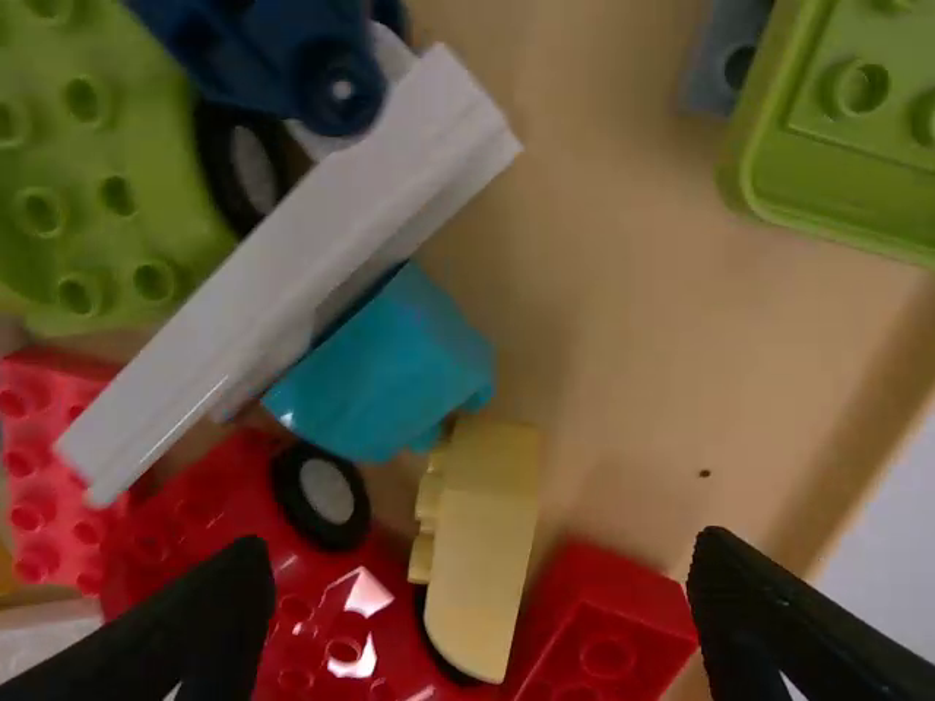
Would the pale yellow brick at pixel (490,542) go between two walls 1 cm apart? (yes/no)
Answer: no
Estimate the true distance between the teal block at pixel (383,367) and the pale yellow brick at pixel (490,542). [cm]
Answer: 3.9 cm
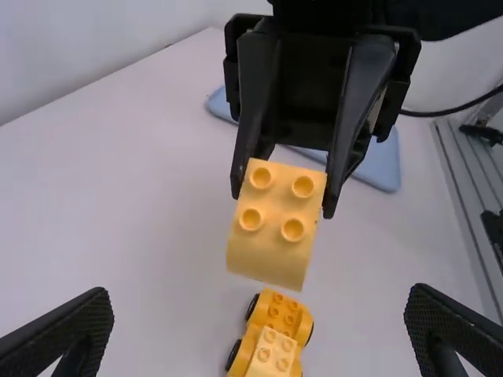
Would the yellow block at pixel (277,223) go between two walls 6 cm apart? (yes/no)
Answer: yes
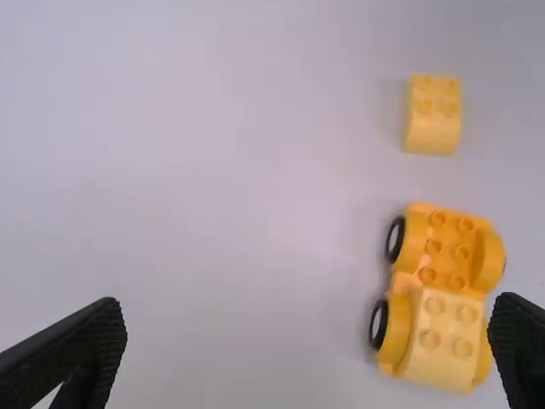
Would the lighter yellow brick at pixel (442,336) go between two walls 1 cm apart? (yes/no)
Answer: no
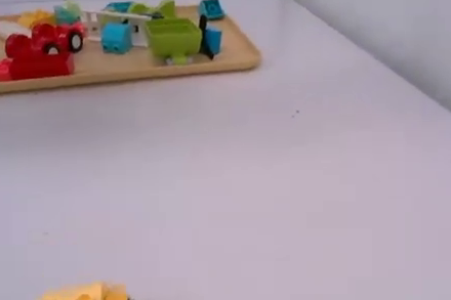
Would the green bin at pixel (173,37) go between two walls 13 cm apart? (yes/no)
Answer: yes
